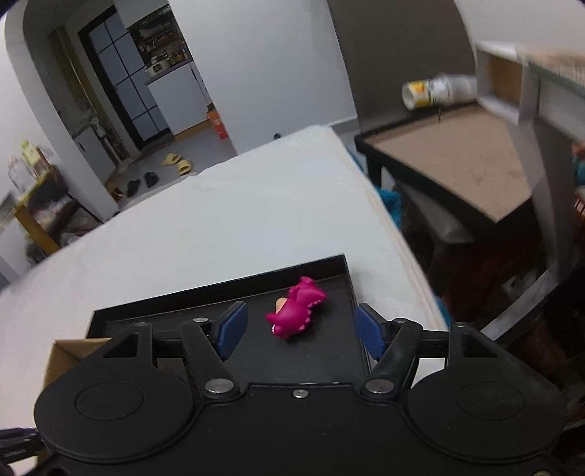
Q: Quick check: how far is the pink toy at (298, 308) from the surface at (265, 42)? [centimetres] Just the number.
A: 142.2
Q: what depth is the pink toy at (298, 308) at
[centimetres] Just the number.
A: 25.7
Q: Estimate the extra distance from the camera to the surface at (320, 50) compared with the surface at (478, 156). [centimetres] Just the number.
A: 79.4
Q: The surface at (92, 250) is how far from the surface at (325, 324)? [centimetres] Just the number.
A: 66.8
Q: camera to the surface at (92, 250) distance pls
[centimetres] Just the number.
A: 57.7
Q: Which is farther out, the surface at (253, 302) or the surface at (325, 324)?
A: surface at (253, 302)
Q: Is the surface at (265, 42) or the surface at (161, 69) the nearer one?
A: surface at (265, 42)
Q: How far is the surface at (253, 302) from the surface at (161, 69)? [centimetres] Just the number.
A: 278.6
